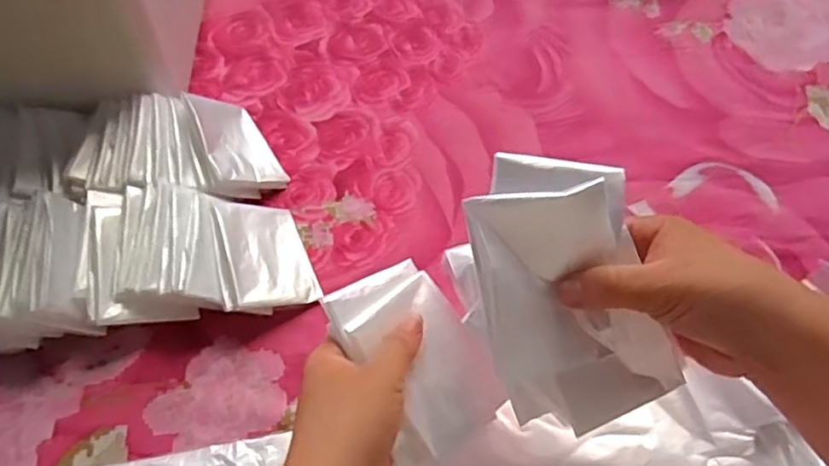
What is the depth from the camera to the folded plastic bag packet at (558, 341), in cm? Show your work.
Opposite edges: (500, 151), (588, 432)
Physical size across the view ≈ 14.4 cm
Size in the image = √((588 − 500)² + (432 − 151)²) = 294 px
Focal length ≈ 630 px
Distance = focal length × physical size ÷ size in the image = 630 × 14.4 ÷ 294 = 30.9 cm
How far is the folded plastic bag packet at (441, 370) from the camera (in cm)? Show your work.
Opposite edges: (374, 273), (460, 445)
Physical size across the view ≈ 10.4 cm
Size in the image = √((460 − 374)² + (445 − 273)²) = 192 px
Distance = focal length × physical size ÷ size in the image = 630 × 10.4 ÷ 192 = 34.1 cm
